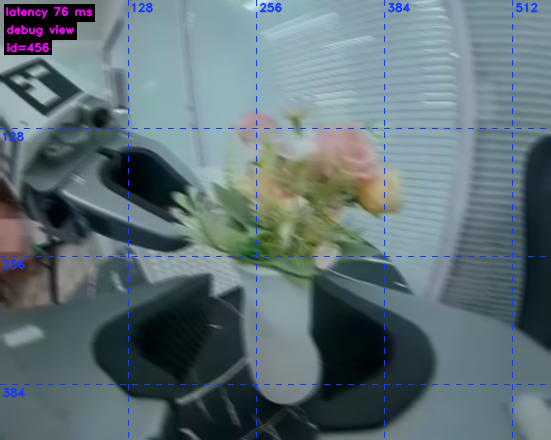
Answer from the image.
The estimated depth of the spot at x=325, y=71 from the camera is 506 millimeters.
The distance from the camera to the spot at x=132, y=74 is 1248 millimeters.
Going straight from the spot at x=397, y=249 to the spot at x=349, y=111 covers 455 millimeters.
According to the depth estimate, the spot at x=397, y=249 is 616 millimeters from the camera.
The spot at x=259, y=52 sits 594 millimeters from the camera.
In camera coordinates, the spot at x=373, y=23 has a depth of 361 millimeters.
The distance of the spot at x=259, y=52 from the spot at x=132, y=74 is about 1474 millimeters.
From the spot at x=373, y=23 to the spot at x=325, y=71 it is 194 millimeters.
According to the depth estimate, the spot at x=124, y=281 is 497 millimeters from the camera.
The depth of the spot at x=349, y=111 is 522 millimeters.
